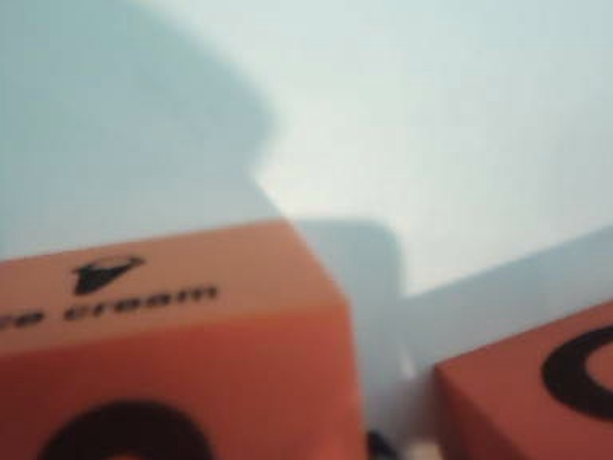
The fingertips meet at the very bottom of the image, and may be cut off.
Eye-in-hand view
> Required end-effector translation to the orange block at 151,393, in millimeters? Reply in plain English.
Measured from the fingertips in the gripper frame, the orange block at 151,393 lies 2 millimetres to the right, 20 millimetres up and 8 millimetres back.
